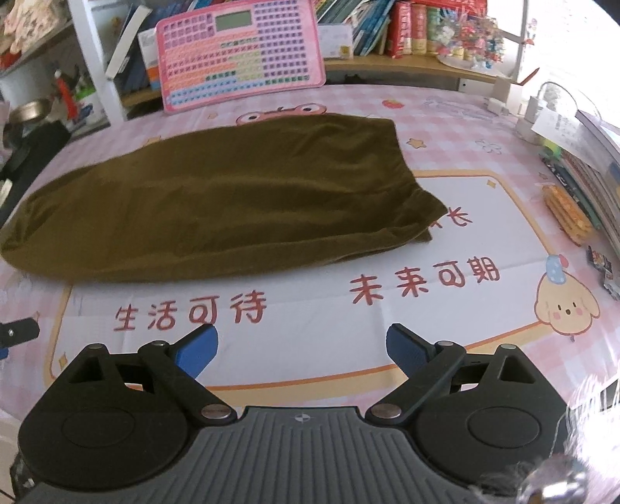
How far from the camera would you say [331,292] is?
21.1 centimetres

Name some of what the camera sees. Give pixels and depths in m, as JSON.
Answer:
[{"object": "pink checked worktop", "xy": [446, 128], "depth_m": 0.364}]

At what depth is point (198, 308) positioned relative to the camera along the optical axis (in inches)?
8.31

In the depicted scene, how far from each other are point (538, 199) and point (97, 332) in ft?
1.611

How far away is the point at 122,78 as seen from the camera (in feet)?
1.531

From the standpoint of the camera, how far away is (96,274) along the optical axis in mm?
217

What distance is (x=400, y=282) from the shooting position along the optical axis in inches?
8.34

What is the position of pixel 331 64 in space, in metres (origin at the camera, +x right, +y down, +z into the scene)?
(0.062, -0.378, 0.473)

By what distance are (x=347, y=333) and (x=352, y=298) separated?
0.028 metres

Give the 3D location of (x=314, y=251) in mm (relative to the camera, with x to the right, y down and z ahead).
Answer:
(11, -6, 218)

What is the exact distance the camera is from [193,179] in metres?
0.280

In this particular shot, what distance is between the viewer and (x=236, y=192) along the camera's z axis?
0.262m

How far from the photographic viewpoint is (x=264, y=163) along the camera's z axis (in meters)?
0.295

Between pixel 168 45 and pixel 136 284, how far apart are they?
479 millimetres

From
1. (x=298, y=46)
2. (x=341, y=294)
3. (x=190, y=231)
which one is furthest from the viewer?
(x=298, y=46)

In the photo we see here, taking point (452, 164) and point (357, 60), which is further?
point (357, 60)

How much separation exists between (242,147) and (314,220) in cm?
13.8

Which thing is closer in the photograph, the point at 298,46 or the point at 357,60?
the point at 298,46
